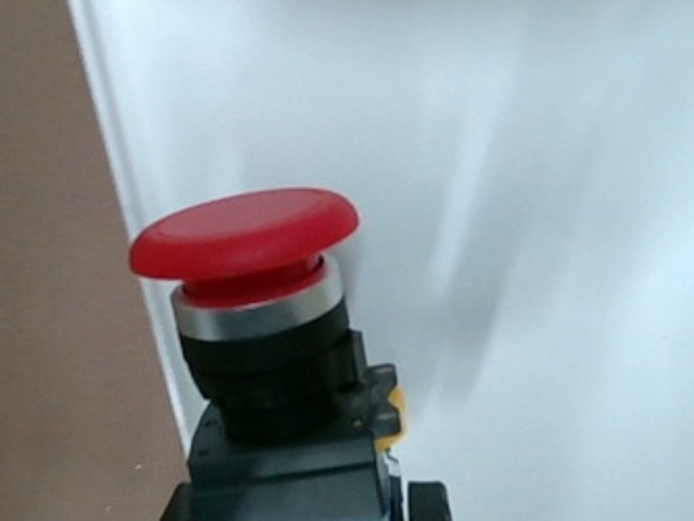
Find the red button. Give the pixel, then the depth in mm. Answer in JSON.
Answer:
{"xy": [258, 351], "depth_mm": 132}

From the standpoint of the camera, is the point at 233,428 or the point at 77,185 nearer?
the point at 233,428

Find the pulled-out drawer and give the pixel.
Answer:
(589, 250)

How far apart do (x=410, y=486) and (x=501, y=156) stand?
154 millimetres

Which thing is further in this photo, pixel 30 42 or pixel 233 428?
pixel 30 42

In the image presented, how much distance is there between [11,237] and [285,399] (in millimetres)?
221

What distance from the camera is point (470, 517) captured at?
0.323 metres

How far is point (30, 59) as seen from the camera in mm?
299

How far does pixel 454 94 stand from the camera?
0.888ft

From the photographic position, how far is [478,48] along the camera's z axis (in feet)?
0.870

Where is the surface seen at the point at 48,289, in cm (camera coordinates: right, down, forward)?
(-11.9, 1.2, 32.5)

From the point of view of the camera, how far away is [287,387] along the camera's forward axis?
0.135 metres

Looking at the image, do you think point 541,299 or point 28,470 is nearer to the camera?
point 541,299

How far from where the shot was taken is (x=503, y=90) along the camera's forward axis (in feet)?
0.889

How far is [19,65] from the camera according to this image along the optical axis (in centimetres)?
29.9

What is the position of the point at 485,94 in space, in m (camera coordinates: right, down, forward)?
(0.047, -0.057, 0.271)

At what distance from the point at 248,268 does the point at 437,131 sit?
0.160 metres

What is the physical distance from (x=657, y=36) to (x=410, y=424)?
0.167 meters

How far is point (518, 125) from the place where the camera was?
0.905ft
